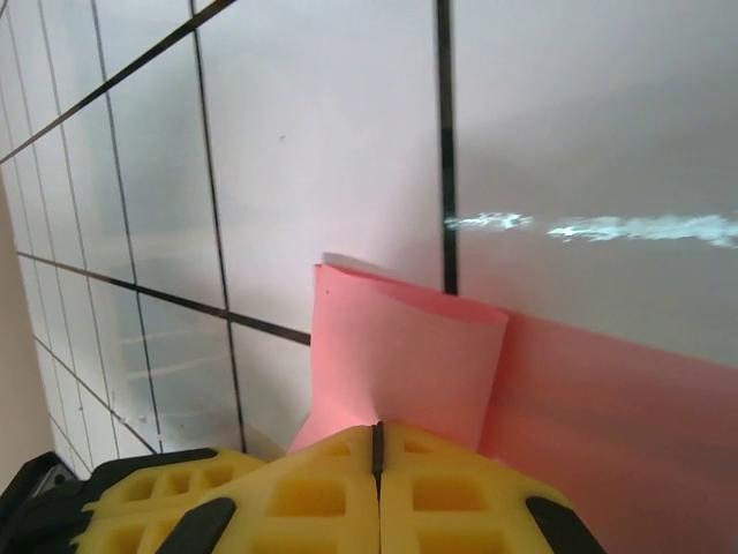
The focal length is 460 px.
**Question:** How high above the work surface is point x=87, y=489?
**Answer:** 5.2 cm

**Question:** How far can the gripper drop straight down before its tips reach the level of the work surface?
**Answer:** 1.7 cm

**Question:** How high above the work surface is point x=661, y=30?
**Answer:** 0.0 cm

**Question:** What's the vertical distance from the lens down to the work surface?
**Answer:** 7.6 cm

